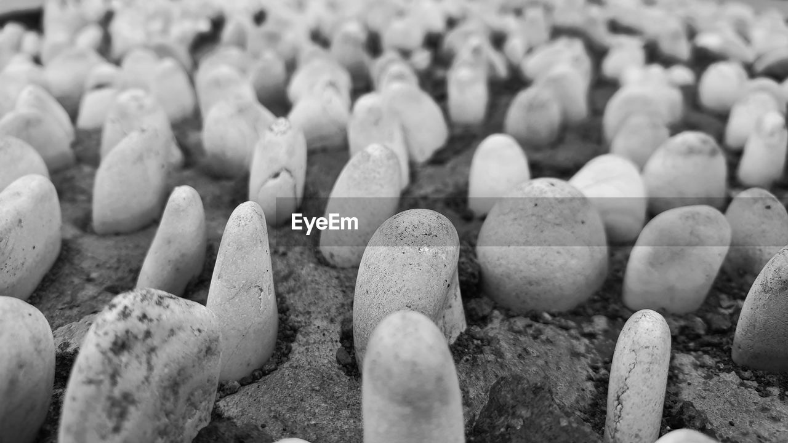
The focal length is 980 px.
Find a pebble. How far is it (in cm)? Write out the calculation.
Pixel: (244, 293)
Endpoints: (242, 377), (247, 202)
Span in the image = √((247 − 242)² + (377 − 202)²) = 175 px
Real span ≈ 4.8 cm
Distance from the camera = focal length × real span / span in the image = 980 × 4.8 / 175 = 26.9 cm
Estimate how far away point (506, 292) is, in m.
0.30
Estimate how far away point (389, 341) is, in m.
0.22
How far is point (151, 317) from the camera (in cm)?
23.6
